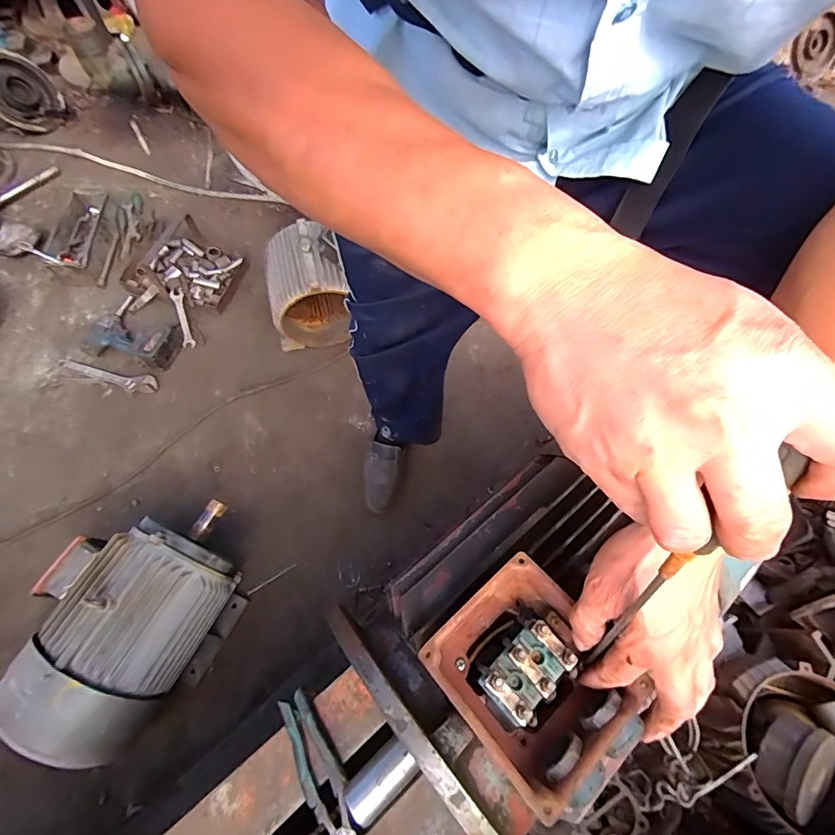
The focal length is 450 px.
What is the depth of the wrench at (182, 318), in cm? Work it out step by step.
Opposite edges: (174, 288), (191, 348)
Real size across the line of sight ≈ 18.0 cm
Apparent size = √((191 - 174)² + (348 - 288)²) = 62 px
Depth = focal length × real size / apparent size = 450 × 18.0 / 62 = 130.6 cm
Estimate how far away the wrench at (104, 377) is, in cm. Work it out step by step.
Opposite edges: (59, 366), (159, 386)
Real size across the line of sight ≈ 28.6 cm
Apparent size = √((159 - 59)² + (386 - 366)²) = 102 px
Depth = focal length × real size / apparent size = 450 × 28.6 / 102 = 126.2 cm
